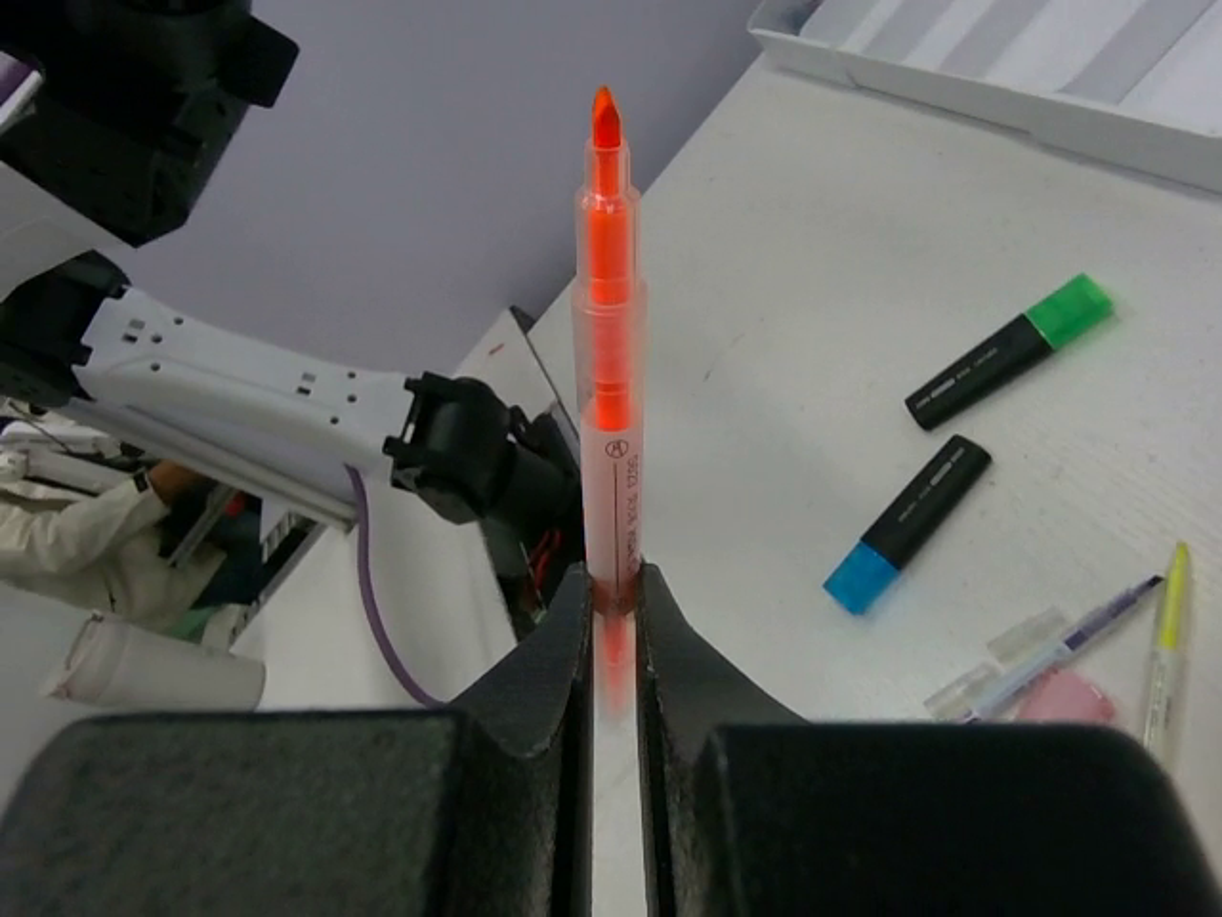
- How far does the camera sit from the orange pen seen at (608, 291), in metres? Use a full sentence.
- The estimated depth of the orange pen seen at (608, 291) from the camera is 0.096 metres.
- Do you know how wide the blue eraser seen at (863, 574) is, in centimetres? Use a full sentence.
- The blue eraser seen at (863, 574) has a width of 3.2 centimetres.
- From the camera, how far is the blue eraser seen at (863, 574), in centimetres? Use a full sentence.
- The depth of the blue eraser seen at (863, 574) is 38.0 centimetres.
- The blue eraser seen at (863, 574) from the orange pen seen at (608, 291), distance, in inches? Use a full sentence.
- A string stretched from the blue eraser seen at (863, 574) to the orange pen seen at (608, 291) would measure 12.5 inches.
